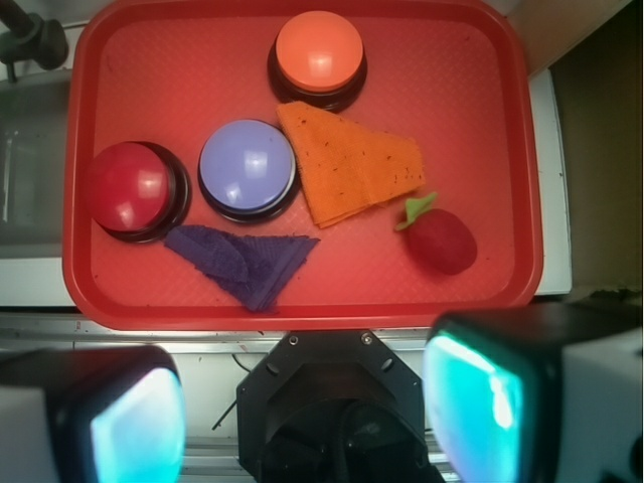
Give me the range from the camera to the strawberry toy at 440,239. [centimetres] Around 27 cm.
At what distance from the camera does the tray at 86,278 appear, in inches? Maybe 11 in.
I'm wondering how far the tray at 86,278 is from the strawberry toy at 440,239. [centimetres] approx 31 cm
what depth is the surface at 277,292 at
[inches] Maybe 11 in.
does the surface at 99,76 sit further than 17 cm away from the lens yes
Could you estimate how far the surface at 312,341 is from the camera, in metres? Roughly 0.28 m from the viewpoint.
